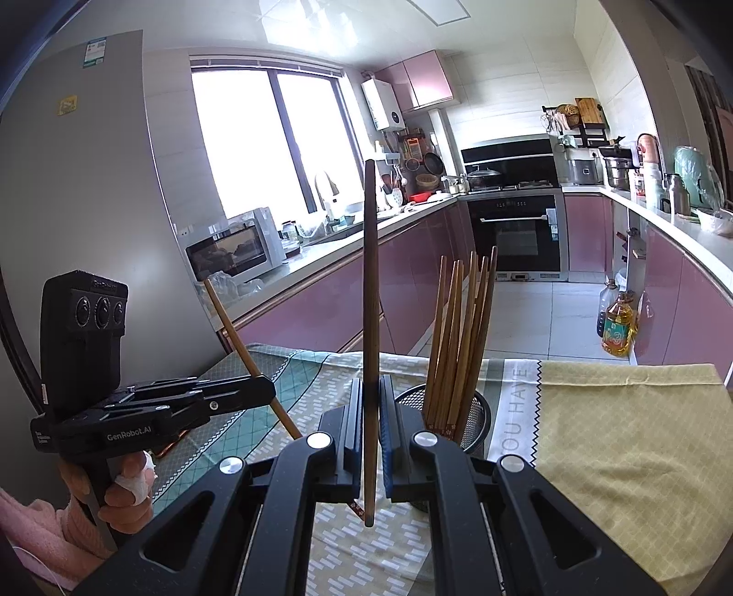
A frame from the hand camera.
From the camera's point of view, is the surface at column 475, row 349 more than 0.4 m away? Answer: no
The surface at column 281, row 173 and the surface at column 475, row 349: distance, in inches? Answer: ~70.4 in
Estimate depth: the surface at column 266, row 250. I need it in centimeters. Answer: Approximately 96.2 cm.
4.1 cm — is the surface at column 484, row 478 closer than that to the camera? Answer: no
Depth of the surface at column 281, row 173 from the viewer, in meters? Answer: About 1.587 m.
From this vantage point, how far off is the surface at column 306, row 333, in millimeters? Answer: Close to 960 mm.
